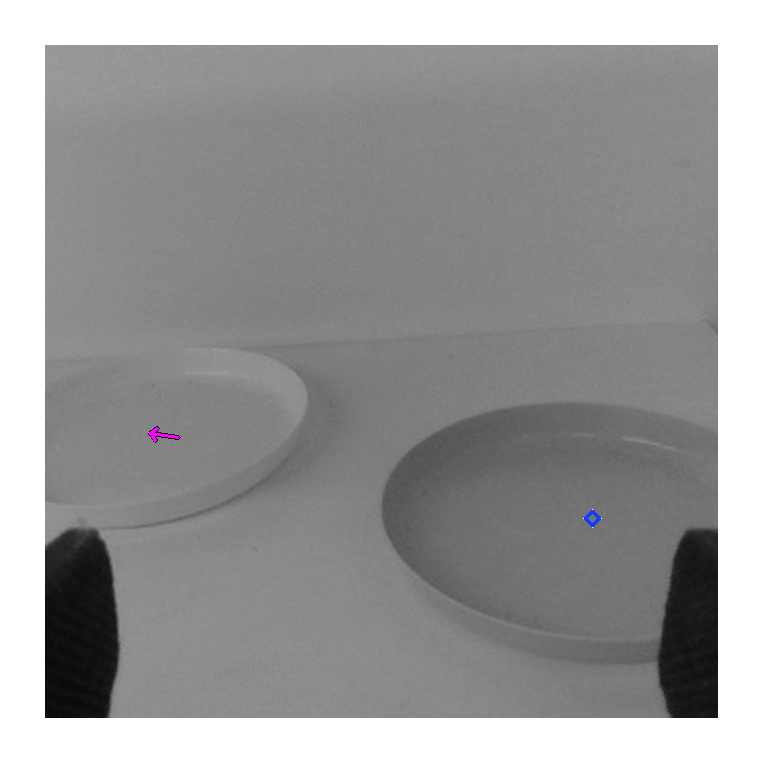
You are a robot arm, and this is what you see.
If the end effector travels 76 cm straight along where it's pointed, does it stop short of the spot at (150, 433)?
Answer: No
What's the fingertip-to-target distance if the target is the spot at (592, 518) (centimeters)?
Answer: 33.7 cm
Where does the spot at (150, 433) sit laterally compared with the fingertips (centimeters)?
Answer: 12.0 cm to the left
